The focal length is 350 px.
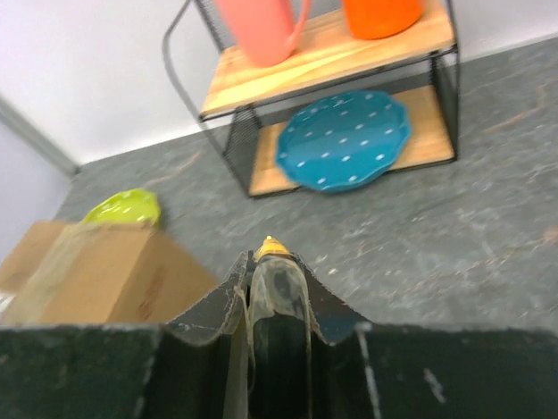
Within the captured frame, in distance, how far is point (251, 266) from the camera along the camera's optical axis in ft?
0.406

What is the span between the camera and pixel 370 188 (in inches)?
18.77

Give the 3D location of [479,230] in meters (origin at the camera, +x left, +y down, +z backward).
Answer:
(-0.224, 0.024, -0.387)

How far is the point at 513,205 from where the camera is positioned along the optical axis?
15.35 inches

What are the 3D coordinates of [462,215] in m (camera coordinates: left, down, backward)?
(-0.214, 0.007, -0.404)

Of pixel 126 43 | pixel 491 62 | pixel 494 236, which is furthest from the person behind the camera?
pixel 126 43

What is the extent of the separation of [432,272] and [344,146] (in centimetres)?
21.9

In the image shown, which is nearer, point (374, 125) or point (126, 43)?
point (374, 125)

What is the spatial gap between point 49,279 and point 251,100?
27.6 centimetres

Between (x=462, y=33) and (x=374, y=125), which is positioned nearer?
(x=374, y=125)

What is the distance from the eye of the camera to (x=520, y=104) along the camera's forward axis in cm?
47.1

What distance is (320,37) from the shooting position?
1.424ft

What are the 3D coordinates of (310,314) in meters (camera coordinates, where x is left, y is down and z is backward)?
(-0.008, 0.025, -0.084)

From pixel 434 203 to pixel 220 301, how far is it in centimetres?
39.5

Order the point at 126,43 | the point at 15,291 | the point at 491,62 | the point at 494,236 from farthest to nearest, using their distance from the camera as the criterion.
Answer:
the point at 126,43 > the point at 491,62 > the point at 494,236 > the point at 15,291

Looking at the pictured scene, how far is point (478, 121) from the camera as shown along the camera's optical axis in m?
0.480

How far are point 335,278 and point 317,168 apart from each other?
16.4 cm

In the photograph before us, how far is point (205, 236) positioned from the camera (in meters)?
0.537

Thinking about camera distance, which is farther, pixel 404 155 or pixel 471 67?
pixel 471 67

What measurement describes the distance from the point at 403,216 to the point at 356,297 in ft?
0.392

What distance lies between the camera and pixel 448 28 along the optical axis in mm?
348

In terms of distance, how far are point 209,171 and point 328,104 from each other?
0.241 metres

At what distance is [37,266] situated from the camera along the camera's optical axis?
1.071ft
